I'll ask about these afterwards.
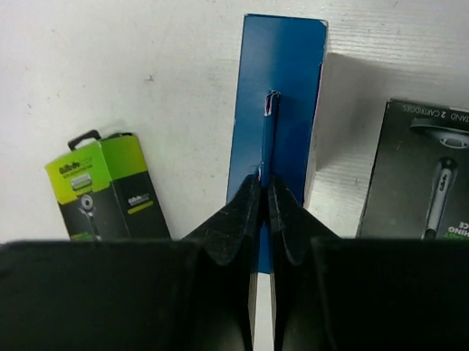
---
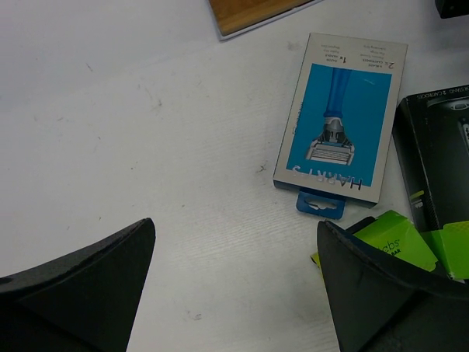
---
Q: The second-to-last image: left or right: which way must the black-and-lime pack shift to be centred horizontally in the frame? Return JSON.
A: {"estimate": "right"}
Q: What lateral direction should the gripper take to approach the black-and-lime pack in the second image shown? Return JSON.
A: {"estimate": "right"}
